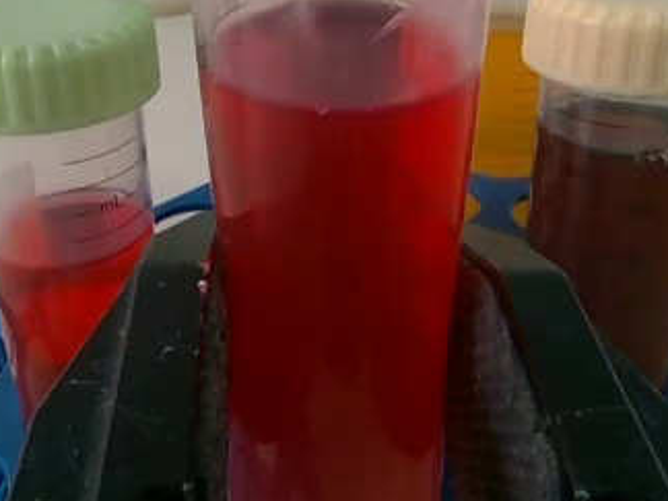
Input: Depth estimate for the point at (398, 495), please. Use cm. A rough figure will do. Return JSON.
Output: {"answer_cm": 9}
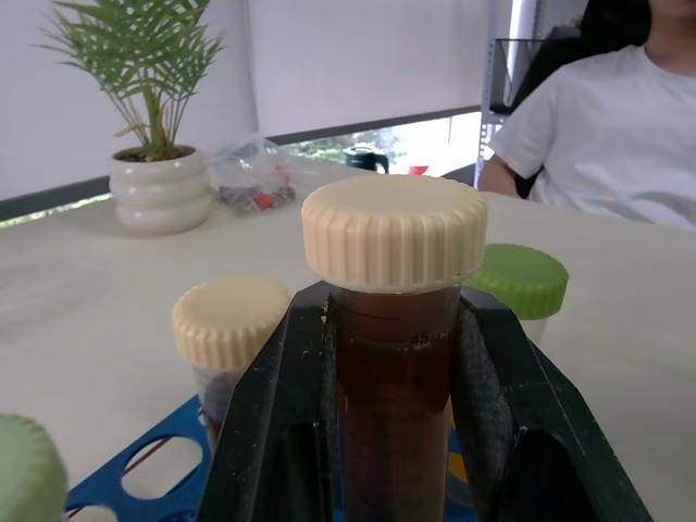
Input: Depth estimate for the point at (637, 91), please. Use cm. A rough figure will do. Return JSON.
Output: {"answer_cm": 74}
